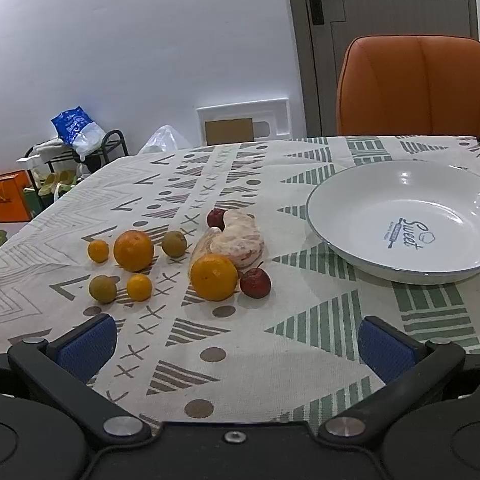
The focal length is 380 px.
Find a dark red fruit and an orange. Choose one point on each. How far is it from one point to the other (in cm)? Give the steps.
Dark red fruit: at (256, 284), depth ≈ 30.8 cm
Orange: at (214, 277), depth ≈ 30.9 cm
Offset across the image ≈ 3.5 cm
Depth offset = 30.9 − 30.8 = 0.1 cm
Distance = √(offset across the image² + depth offset²) = √(3.5² + 0.1²) = 3.5 cm
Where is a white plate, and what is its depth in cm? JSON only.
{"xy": [403, 220], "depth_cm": 36.6}
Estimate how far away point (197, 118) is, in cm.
191.5
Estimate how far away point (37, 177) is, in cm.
211.1
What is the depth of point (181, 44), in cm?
173.0
